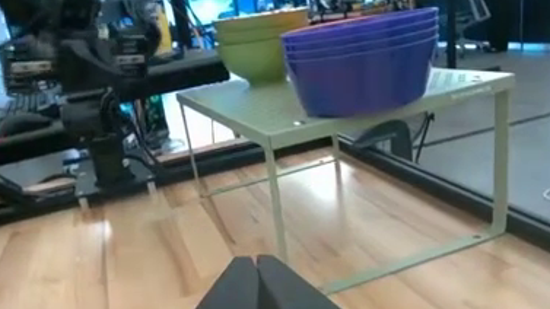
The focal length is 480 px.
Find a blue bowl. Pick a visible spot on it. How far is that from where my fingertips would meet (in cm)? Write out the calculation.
Where the fingertips would meet: at (256, 278), depth ≈ 10.9 cm
Blue bowl: at (371, 82), depth ≈ 33.7 cm
Forward = object depth − fingertip depth = 33.7 − 10.9 = 22.8 cm
Right of the fingertips ≈ 10.4 cm
Down from the fingertips ≈ -10.0 cm
Distance = √(forward² + right² + down²) = √(22.8² + 10.4² + (-10.0)²) = 27.0 cm
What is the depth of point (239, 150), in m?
0.811
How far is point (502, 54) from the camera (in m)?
5.003
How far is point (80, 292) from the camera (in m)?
0.495
